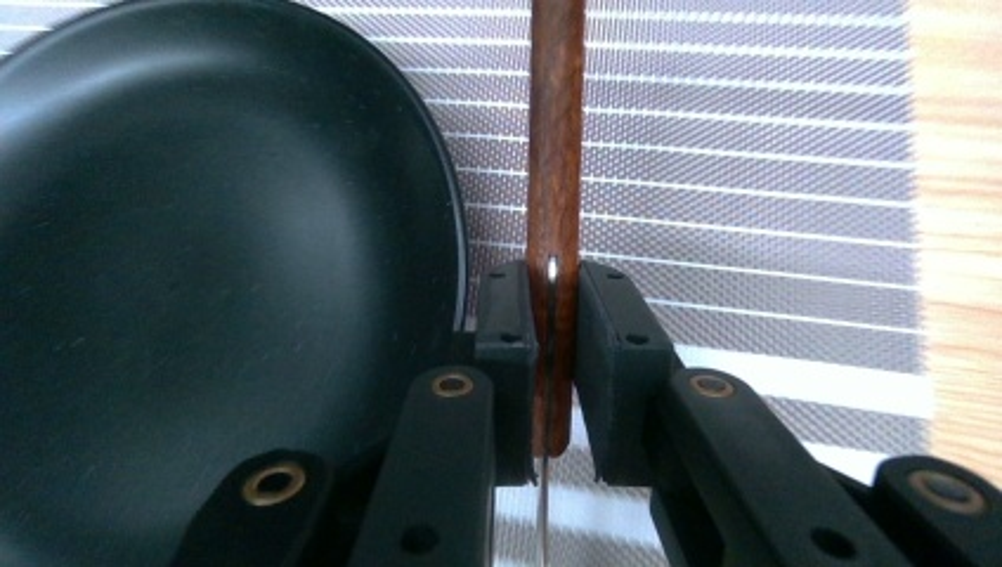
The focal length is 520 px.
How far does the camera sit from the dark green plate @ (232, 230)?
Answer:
17.2 cm.
